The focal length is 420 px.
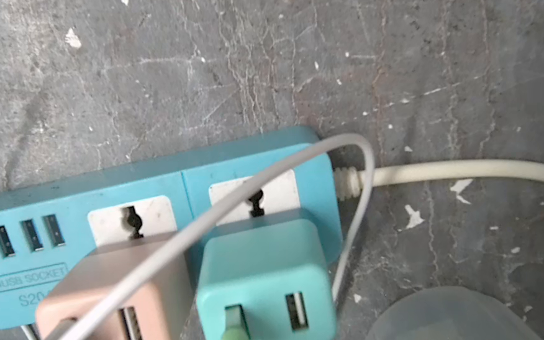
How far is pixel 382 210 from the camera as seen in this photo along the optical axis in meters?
0.194

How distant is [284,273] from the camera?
0.389ft

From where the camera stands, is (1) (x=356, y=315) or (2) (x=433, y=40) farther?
(1) (x=356, y=315)

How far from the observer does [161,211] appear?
0.517 feet

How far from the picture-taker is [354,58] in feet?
0.580

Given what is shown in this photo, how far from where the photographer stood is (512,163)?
188mm

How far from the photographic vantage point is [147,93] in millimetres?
177

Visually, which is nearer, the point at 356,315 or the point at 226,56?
the point at 226,56

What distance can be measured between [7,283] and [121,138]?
72mm

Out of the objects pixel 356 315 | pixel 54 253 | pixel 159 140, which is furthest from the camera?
pixel 356 315

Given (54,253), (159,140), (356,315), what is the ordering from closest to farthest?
(54,253), (159,140), (356,315)

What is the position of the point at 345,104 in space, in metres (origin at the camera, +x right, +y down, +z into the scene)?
(0.031, -0.026, 0.181)

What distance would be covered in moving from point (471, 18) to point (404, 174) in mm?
64

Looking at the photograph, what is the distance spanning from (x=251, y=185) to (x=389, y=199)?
0.080 meters

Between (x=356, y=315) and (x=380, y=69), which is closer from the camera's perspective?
(x=380, y=69)

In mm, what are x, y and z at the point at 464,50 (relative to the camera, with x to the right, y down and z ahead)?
(79, -46, 178)

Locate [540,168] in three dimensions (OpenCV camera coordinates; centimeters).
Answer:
(11.6, 0.0, 19.0)

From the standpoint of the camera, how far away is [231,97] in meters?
0.179

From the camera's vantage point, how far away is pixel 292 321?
0.401ft

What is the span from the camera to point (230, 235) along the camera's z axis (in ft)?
0.473

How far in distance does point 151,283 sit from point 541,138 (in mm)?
172

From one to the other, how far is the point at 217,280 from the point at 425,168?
0.357 feet

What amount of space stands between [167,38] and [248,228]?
0.082m
